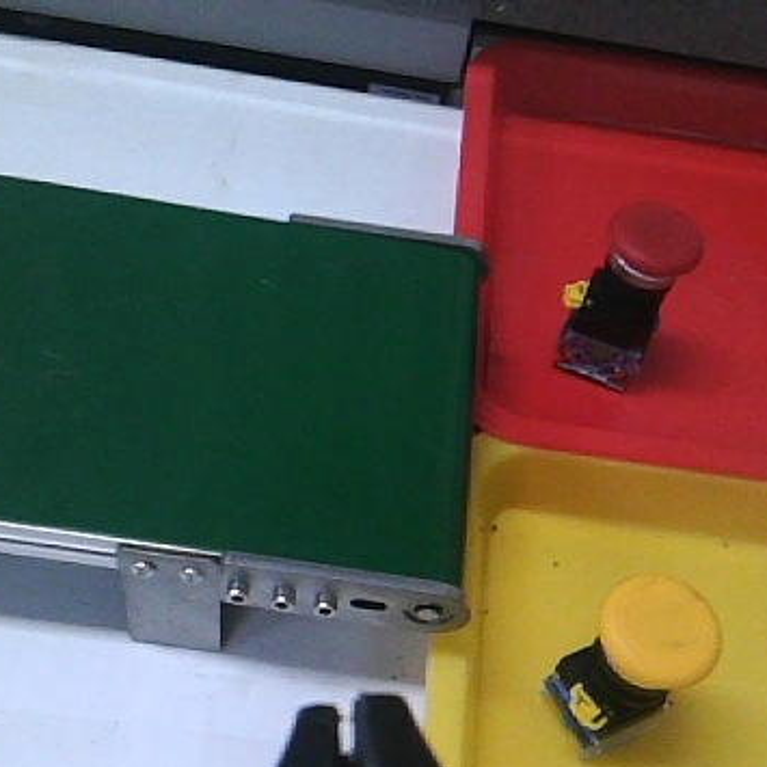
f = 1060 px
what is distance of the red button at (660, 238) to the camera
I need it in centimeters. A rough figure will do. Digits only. 41
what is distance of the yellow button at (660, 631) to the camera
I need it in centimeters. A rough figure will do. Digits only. 33
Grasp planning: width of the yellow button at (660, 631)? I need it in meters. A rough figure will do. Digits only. 0.04
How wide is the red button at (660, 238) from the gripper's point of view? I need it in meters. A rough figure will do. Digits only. 0.04
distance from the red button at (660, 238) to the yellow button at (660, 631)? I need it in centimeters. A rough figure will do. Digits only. 17
